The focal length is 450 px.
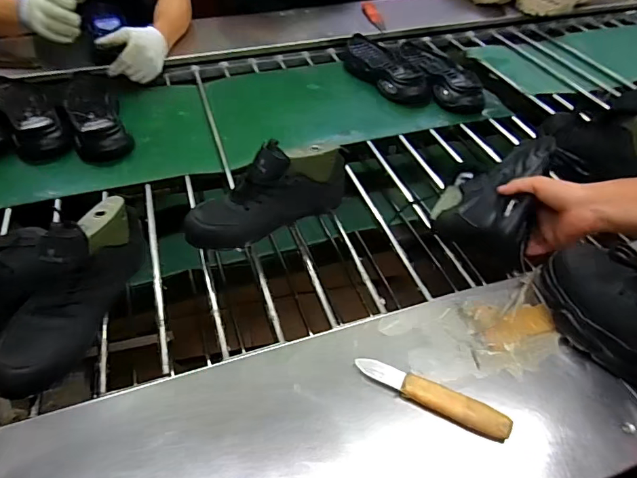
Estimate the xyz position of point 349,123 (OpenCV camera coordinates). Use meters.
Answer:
(0.063, -0.241, 0.929)

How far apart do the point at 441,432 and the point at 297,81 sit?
83.2cm

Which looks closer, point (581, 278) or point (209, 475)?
point (209, 475)

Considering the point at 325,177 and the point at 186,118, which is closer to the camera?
the point at 325,177

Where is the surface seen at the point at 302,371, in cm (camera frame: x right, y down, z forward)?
(-1.7, 14.7, 49.4)

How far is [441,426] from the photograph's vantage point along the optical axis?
45.7 centimetres

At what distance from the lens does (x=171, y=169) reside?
2.585 ft

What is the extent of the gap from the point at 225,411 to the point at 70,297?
220 millimetres

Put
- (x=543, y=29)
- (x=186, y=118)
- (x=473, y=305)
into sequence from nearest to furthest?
(x=473, y=305) → (x=186, y=118) → (x=543, y=29)

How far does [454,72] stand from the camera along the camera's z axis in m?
1.01

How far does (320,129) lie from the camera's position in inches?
36.06

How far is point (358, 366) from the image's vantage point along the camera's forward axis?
0.49m

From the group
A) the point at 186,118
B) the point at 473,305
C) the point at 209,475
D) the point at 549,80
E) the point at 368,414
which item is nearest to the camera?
the point at 209,475

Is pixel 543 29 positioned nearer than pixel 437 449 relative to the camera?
No

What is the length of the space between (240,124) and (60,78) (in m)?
0.40

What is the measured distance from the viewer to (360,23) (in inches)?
47.54

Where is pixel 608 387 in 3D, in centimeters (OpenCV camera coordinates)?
(32.0, 16.4, 49.8)

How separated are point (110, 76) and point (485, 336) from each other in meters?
0.89

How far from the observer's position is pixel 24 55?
3.942ft

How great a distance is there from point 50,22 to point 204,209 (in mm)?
557

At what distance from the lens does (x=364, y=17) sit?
121.9 cm

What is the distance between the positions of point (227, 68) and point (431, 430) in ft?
3.01

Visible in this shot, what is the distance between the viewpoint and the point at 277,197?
25.25 inches
